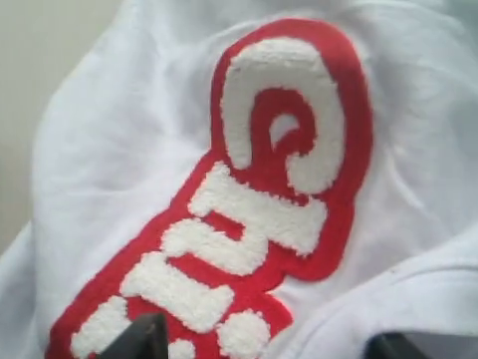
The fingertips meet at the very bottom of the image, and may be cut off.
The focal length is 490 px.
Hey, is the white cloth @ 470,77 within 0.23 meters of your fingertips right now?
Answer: yep
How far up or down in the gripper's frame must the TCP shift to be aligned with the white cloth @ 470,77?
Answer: 0.057 meters up
